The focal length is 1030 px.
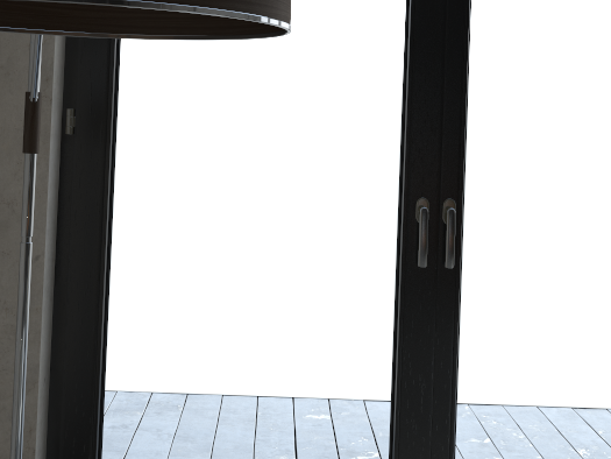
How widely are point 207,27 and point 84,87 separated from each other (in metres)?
1.64

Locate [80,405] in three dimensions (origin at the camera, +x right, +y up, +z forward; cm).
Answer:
(-67, -52, 317)

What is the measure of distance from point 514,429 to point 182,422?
1.67 metres

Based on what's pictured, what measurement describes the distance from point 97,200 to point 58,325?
1.28 feet

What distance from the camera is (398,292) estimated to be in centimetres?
318

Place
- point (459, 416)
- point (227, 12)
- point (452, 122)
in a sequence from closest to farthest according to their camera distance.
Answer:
point (227, 12) → point (452, 122) → point (459, 416)

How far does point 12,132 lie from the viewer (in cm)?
294

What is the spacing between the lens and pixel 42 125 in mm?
2941

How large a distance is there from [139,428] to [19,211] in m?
2.41

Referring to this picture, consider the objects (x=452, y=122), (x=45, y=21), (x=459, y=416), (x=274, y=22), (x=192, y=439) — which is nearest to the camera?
(x=274, y=22)

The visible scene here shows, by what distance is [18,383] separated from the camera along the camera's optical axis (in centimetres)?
266

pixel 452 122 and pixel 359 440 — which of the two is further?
pixel 359 440

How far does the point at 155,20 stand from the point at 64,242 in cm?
170

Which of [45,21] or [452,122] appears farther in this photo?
[452,122]

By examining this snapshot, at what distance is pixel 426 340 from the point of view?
3.18 metres

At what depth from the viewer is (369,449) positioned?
5012 millimetres

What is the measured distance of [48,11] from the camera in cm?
153

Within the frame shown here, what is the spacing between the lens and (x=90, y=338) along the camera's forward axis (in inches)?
124

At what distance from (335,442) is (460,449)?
0.65 metres

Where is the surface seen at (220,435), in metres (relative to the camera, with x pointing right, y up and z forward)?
(-0.41, -0.97, 5.11)

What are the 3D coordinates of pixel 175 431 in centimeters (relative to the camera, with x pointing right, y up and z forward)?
(-63, -96, 513)

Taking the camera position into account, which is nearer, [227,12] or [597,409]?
[227,12]

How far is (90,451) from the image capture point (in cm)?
319
